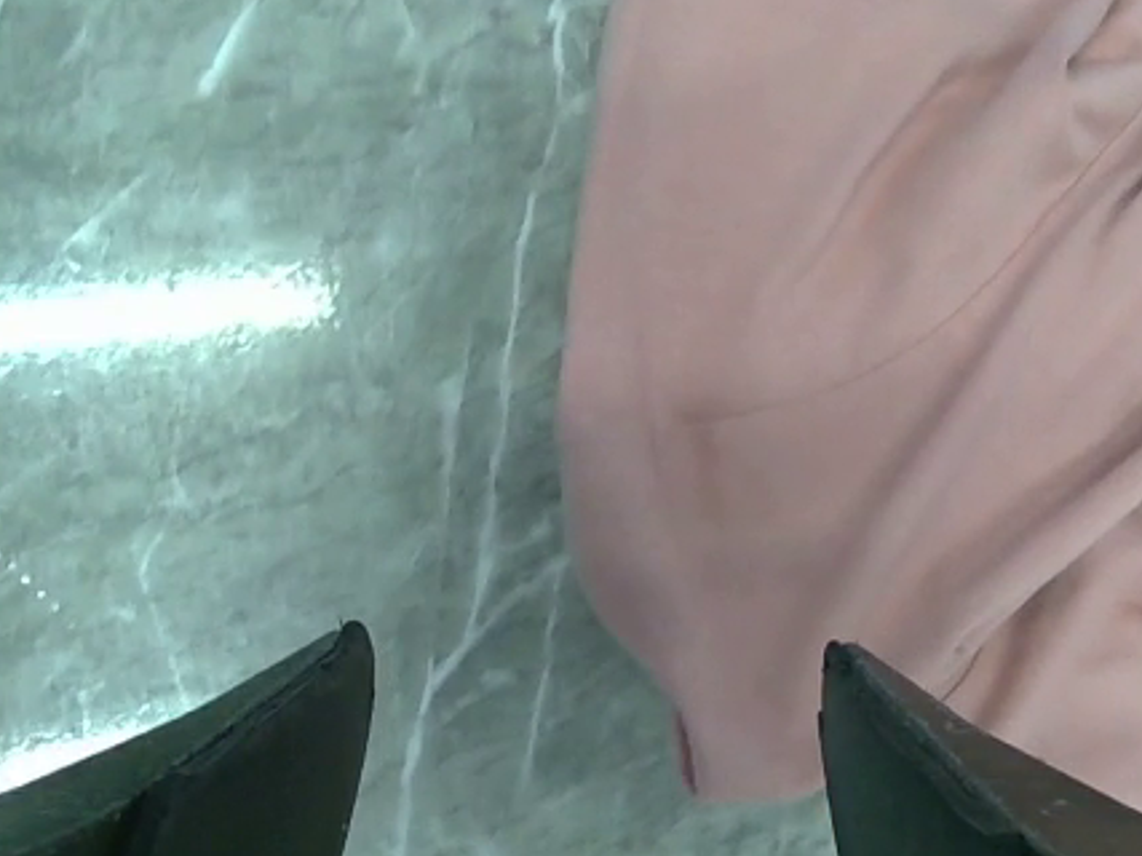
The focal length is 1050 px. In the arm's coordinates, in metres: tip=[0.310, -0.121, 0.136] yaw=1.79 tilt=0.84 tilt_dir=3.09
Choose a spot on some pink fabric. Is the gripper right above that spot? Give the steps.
Pink fabric: pixel (969, 215)
Where the gripper would land: (480, 569)
Error right in the picture ≈ 0.123 m
Error up in the picture ≈ 0.092 m
Picture right, in the arm's axes = (cos(yaw), sin(yaw)) = (cos(1.79), sin(1.79)) = (-0.217, 0.976)
Picture up, in the arm's axes = (-sin(yaw), cos(yaw)) = (-0.976, -0.217)
Move = error right × picture right + error up × picture up = 0.123 × (-0.217, 0.976) + 0.092 × (-0.976, -0.217) = (-0.116, 0.100) m
Goal = tip + move = (0.310, -0.121) + (-0.116, 0.100) = (0.194, -0.021) m
Distance to move = √((-0.116)² + 0.100²) = 0.153 m
Lined up (within 0.02 m)? 0.153 ≥ 0.02, so no
